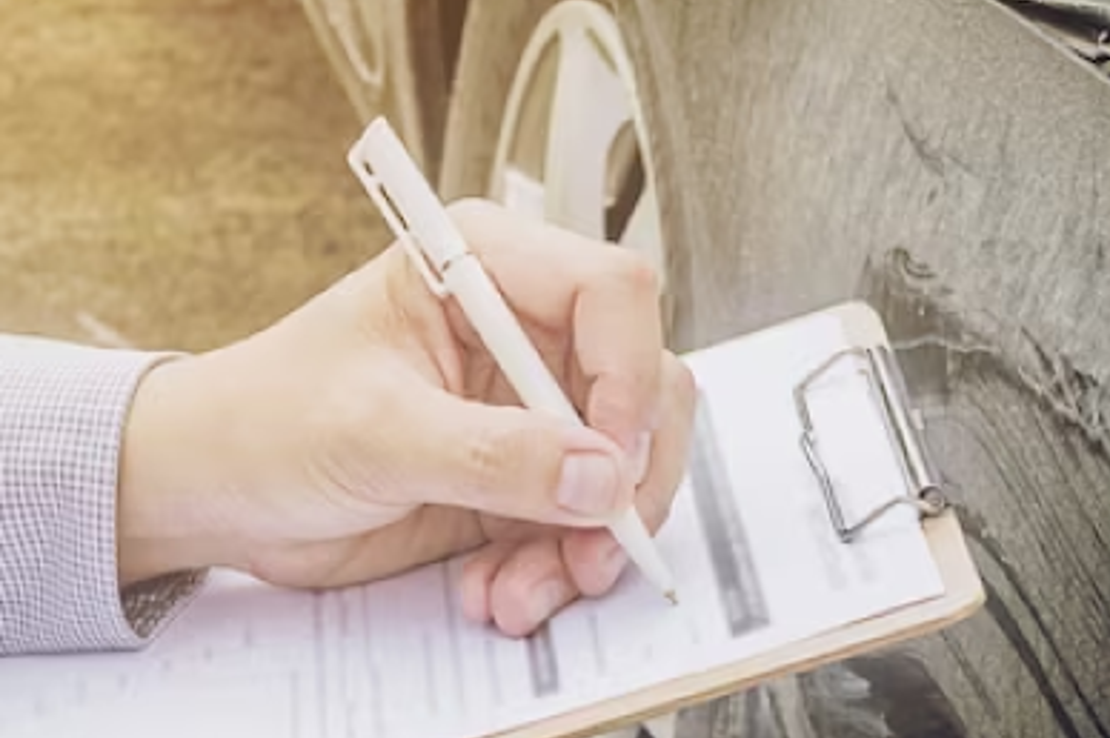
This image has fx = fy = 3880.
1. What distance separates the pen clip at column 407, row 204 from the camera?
41.0 inches
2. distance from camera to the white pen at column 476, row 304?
40.9 inches
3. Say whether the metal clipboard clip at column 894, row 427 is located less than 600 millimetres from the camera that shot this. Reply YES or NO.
NO
